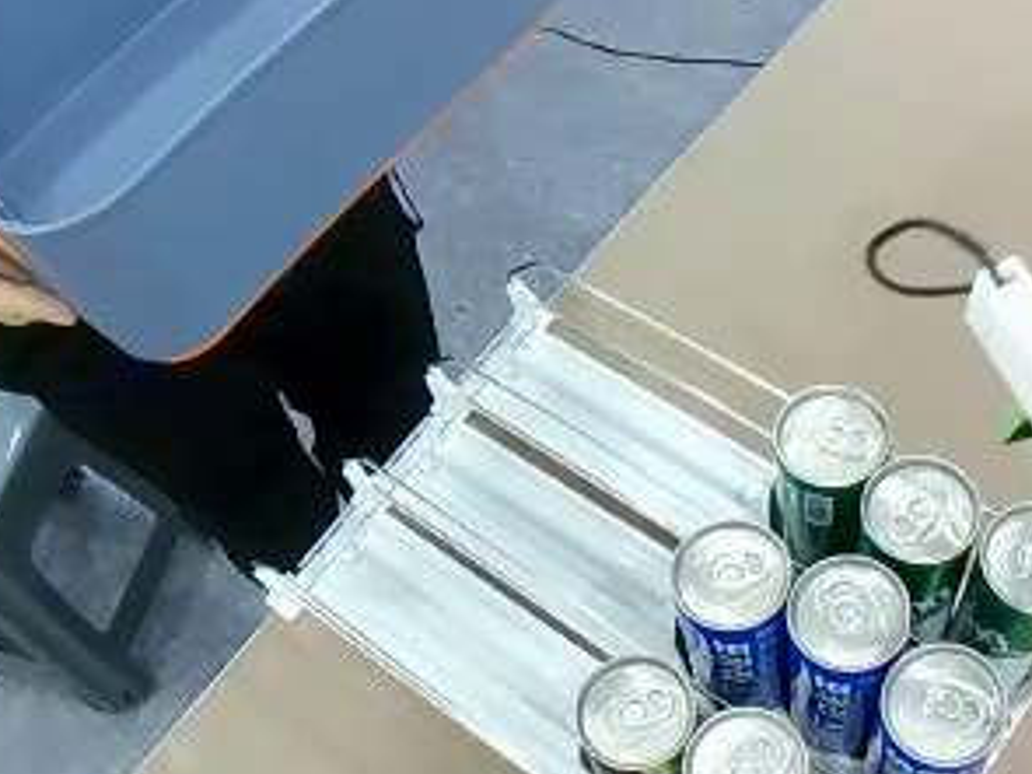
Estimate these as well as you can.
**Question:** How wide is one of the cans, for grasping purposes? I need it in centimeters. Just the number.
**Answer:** 4.3

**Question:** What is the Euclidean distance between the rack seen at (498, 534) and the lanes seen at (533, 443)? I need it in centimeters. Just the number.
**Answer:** 6.0

